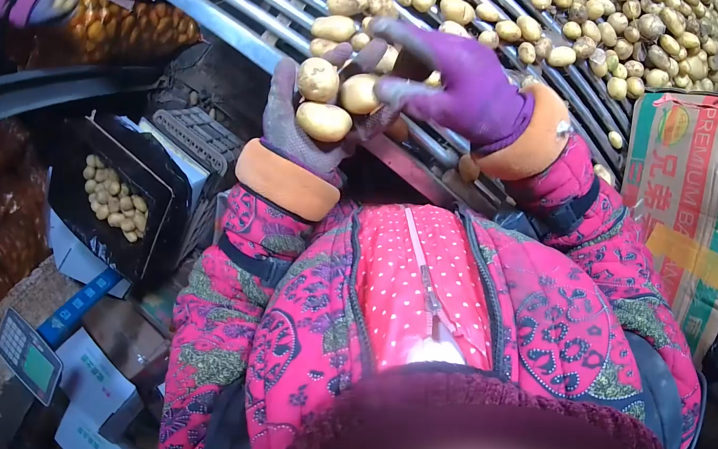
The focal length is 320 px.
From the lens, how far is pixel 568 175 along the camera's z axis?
9.17 inches

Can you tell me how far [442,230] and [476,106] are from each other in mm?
104

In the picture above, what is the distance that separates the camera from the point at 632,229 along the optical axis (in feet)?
0.803

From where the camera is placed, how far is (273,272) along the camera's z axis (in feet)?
1.101

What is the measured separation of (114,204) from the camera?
0.728m

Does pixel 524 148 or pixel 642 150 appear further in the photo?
pixel 642 150

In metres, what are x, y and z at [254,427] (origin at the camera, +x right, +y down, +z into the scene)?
(-0.061, 0.113, 0.148)

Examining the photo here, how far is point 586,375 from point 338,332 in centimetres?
14.9

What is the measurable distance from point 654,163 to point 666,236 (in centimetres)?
11.2

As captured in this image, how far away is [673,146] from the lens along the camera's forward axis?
27.8cm

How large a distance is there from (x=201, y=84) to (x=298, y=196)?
1.101m

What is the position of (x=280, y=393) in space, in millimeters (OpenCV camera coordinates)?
(-45, 93, 159)

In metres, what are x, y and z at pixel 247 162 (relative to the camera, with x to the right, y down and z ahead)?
(-0.113, -0.062, 0.308)

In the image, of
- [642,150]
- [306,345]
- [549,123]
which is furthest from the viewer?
[642,150]

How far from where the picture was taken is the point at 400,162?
392 millimetres

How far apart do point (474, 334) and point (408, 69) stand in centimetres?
23.1

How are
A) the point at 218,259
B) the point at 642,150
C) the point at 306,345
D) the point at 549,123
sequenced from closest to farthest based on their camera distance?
1. the point at 306,345
2. the point at 549,123
3. the point at 218,259
4. the point at 642,150

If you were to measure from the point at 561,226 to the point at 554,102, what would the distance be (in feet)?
0.402

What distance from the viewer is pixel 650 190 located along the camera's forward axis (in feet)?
1.065

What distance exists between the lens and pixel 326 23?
353 mm

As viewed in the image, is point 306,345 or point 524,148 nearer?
point 306,345

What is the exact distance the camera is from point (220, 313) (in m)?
0.291
